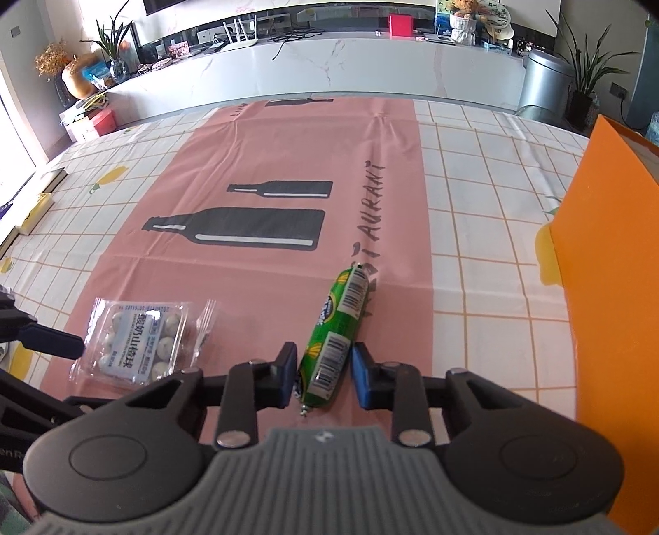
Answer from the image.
- I need the actual distance from pixel <260, 95> to pixel <451, 365>, not the on-screen one. I need it in centimetres.
- 168.4 cm
- I need the actual distance from pixel <334, 156> to pixel <501, 40>, not the on-screen one. I need it in centimetres.
- 163.6 cm
- I need the actual distance from pixel <112, 332> to pixel <296, 50>, not the on-screen one. I need it in centimetres.
- 156.2 cm
- How far away does pixel <296, 50> sit from the point where this was shot in centimetres?
- 121.9 cm
- How far does pixel <260, 95> lie from the point of view of this shot in centimetres?
- 142.8 cm
- Guess how far pixel <451, 365> is from the lens. I need it in centimetres.
- 16.4 cm
- delta depth pixel <334, 156> vs pixel <112, 332> in centimetres?
- 11.8 cm
- camera to pixel <368, 74> distance pls
I need it in centimetres.
- 129.1 cm
